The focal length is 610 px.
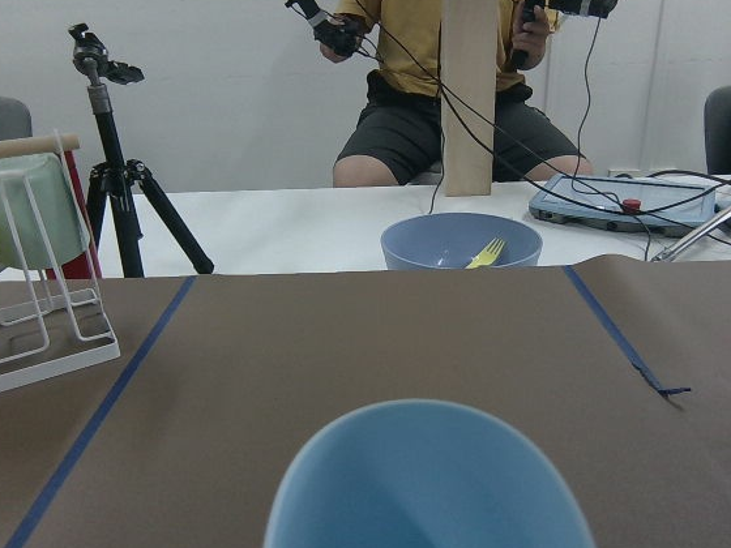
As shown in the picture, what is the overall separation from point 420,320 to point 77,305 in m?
0.328

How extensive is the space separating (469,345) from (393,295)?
11.4 cm

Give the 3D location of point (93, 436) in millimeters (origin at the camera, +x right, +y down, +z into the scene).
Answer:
(-184, 110, 414)

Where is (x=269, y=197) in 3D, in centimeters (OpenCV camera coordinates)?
(-19.6, -15.6, 124.4)

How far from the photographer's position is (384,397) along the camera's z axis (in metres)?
0.443

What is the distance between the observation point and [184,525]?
341 millimetres

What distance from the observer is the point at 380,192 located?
1245 millimetres

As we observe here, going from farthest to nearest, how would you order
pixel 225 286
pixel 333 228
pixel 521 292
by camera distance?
pixel 333 228
pixel 225 286
pixel 521 292

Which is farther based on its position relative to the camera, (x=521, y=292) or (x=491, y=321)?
(x=521, y=292)

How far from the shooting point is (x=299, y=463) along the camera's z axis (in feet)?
0.602

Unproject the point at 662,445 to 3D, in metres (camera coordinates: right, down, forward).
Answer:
(0.190, 0.110, 0.384)

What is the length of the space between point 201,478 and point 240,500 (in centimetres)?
3.3

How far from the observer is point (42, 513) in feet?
1.156

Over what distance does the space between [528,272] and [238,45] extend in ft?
6.442

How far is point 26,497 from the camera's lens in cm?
36.5

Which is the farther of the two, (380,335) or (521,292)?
(521,292)

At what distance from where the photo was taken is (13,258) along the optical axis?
0.497 meters

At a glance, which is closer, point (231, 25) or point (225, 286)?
point (225, 286)

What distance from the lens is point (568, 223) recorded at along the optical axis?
3.420 ft

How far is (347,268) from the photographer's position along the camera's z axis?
2.977ft

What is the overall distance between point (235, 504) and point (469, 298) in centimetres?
30.8

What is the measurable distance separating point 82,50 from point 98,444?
503 millimetres

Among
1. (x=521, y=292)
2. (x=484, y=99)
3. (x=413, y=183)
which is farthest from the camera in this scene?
(x=413, y=183)
